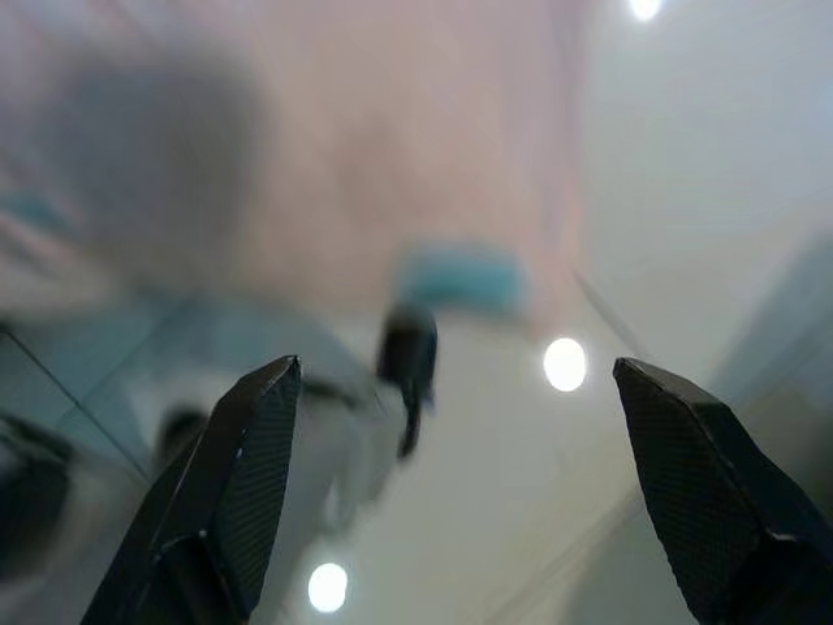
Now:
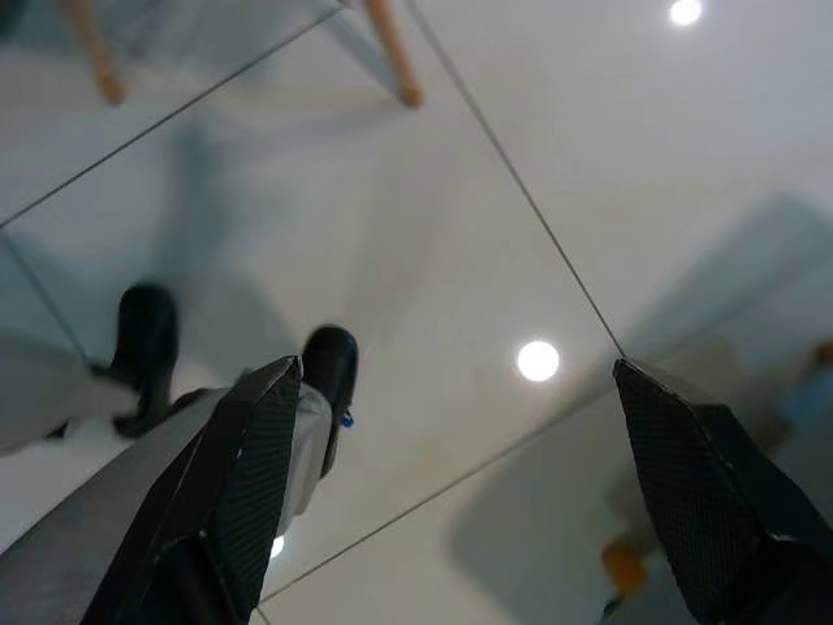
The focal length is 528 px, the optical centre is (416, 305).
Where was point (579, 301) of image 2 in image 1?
hidden
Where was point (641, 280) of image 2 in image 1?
[697, 346]
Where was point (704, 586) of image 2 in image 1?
on the gripper
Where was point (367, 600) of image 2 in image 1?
out of view
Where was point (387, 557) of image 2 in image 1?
out of view
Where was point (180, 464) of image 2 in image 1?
on the gripper
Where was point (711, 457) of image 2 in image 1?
on the gripper
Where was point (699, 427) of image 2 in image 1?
on the gripper
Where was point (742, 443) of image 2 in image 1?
on the gripper
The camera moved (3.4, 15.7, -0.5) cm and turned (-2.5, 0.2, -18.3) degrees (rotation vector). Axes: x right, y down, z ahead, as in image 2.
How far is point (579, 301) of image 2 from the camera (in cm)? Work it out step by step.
Match in image 1: hidden, so can't triangulate
Estimated depth ≈ 63.6 cm
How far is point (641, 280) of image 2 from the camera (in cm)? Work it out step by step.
Match in image 1: (697, 346)
Lens distortion: small
Without the rotation = (697, 346) rotated by (2.5, -0.2, 18.3) degrees = (670, 408)
Parallax in y = 408 - 280 = 128 px
Pixels from centre = 408 - 305 = 103 px
Depth = (focal length * move down - pixels from centre * move ahead) / parallax = (528 * 15.7 - 103 * (-0.5)) / 128 = (8289.6 - (-51.5)) / 128 = 8341.1 / 128 = 65.2 cm
